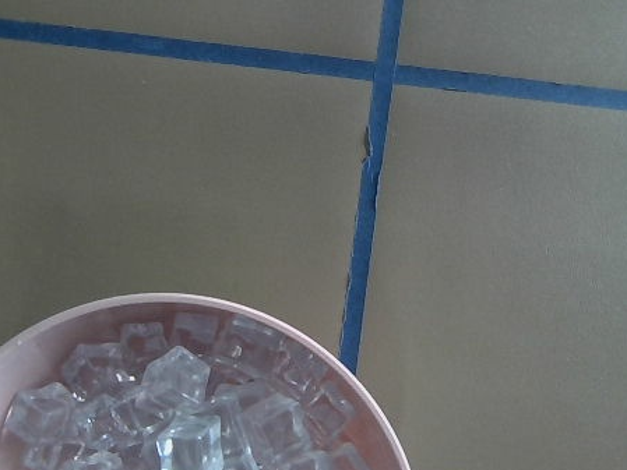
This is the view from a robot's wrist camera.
point column 194, row 211 range from camera (centimeters): 34.4
range to point column 80, row 433 (centimeters): 29.1
camera-to-point column 622, row 367 distance (centimeters): 34.4
